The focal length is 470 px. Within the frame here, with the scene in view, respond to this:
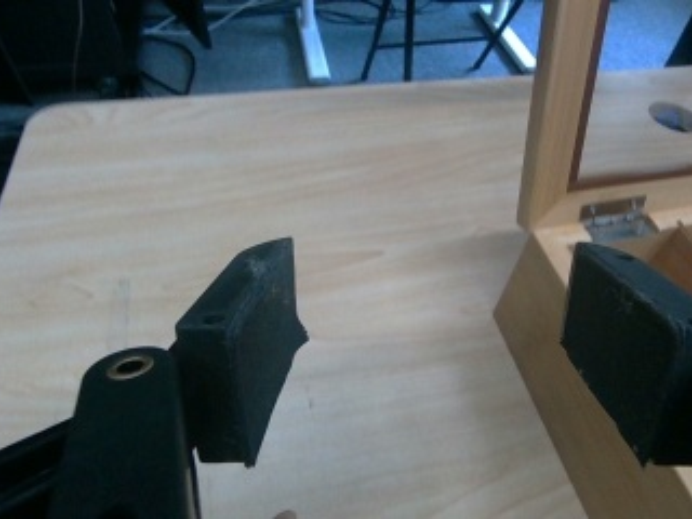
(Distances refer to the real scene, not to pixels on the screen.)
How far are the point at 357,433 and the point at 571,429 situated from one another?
102 millimetres

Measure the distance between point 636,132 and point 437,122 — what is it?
0.181 meters

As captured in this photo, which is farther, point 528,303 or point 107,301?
point 107,301

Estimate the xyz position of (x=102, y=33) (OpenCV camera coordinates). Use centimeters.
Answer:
(-62.5, -58.5, 127.0)

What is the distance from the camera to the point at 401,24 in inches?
67.88

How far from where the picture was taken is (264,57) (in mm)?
1628

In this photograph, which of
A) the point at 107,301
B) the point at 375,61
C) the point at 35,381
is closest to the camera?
the point at 35,381

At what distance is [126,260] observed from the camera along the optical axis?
30.0cm

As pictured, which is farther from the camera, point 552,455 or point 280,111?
point 280,111

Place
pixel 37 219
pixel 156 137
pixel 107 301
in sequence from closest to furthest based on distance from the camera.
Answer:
pixel 107 301 → pixel 37 219 → pixel 156 137

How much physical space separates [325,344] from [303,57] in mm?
1565

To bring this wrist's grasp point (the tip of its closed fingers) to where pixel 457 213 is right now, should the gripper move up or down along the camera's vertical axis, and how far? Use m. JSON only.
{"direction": "up", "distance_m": 0.041}

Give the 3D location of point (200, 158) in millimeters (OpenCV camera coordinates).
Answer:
(-108, -75, 361)

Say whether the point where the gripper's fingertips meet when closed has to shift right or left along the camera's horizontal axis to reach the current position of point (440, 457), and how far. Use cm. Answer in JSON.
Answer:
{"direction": "right", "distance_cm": 2.6}

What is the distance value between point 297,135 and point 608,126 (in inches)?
10.87

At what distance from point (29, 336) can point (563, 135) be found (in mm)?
290

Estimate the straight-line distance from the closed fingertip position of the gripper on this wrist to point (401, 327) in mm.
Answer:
161

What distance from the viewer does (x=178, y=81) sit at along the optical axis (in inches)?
60.07

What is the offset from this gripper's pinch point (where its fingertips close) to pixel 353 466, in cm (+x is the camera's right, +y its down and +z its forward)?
(-1.6, 9.0, 11.0)

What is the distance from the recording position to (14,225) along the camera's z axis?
1.045 feet

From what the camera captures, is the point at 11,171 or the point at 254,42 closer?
the point at 11,171

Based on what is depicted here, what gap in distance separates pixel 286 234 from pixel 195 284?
0.064 metres

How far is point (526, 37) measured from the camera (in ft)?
5.675

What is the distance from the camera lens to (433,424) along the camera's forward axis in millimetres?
234

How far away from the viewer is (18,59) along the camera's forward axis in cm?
132.2

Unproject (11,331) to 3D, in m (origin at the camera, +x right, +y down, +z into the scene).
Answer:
(-0.179, 0.039, 0.269)

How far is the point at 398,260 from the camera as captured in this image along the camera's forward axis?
0.986ft
